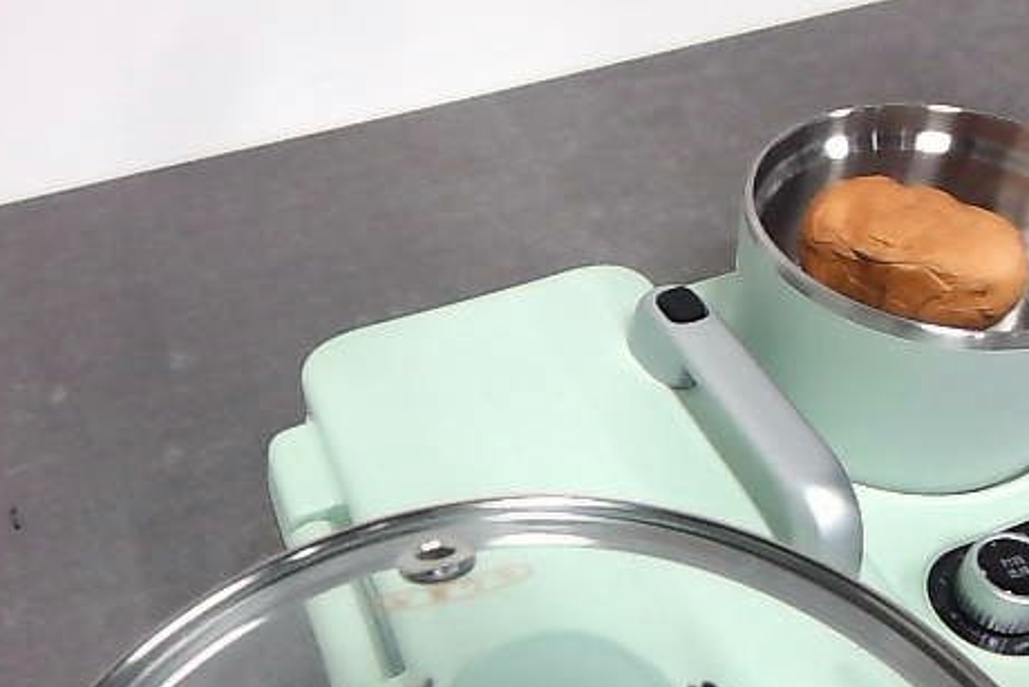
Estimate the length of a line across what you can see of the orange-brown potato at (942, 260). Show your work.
Actual span ~ 9.5 cm
Opposite edges: (803, 214), (1028, 289)
Span in the image = sqrt((1028 - 803)**2 + (289 - 214)**2) = 237 px
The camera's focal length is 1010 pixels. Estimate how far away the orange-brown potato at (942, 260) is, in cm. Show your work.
Depth = focal length * actual span / span in the image = 1010 * 9.5 / 237 = 40.5 cm
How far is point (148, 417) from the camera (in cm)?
53.7
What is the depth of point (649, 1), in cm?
75.6
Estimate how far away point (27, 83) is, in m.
0.619
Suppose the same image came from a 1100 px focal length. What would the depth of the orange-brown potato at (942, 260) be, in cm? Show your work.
Depth = focal length * actual span / span in the image = 1100 * 9.5 / 237 = 44.1 cm
